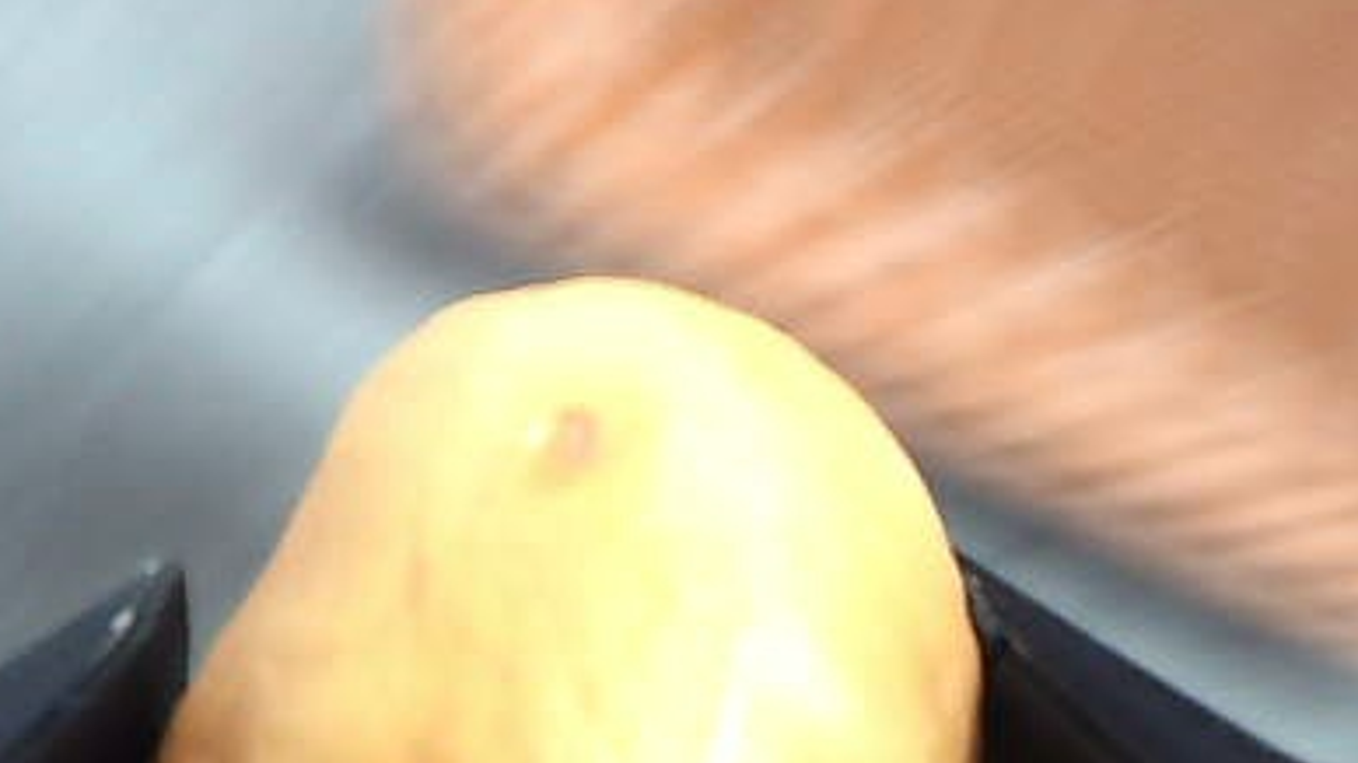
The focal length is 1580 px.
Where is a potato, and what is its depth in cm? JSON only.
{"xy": [565, 750], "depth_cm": 8.5}
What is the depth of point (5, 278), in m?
0.44
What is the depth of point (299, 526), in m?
0.11
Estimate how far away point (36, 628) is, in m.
0.40
